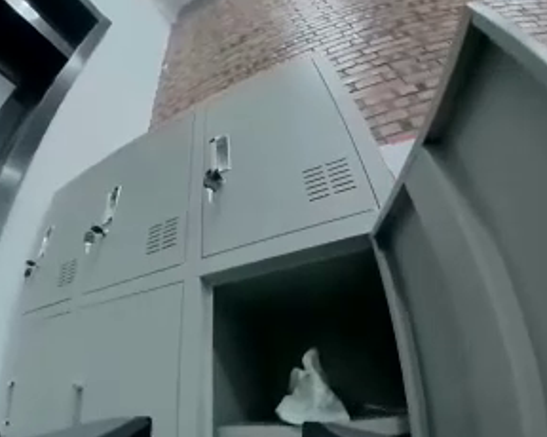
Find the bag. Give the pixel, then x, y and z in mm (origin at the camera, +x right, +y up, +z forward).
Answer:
[310,394], at (52, -210, 309)

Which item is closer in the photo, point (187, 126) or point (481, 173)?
point (481, 173)

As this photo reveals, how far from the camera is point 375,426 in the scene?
25.9 centimetres

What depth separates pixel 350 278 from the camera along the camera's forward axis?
0.409 meters

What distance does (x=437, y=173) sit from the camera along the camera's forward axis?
8.46 inches

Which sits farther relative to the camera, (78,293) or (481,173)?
(78,293)

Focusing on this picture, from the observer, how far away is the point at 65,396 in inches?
13.74

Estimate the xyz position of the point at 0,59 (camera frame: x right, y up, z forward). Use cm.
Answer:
(-115.4, 80.1, 91.1)

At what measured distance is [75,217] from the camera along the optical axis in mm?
637

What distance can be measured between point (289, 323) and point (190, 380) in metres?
0.248

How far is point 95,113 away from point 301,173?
1.230 meters

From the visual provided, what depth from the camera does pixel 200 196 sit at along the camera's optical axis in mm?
487

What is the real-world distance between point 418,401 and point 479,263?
0.150 meters

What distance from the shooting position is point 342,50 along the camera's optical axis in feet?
4.190

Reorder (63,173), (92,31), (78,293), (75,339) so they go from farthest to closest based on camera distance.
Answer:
(92,31) > (63,173) > (78,293) > (75,339)

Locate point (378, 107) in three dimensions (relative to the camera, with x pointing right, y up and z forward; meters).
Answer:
(0.370, 0.393, 1.011)

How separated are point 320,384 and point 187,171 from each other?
0.432 metres

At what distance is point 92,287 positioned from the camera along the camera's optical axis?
0.467 m
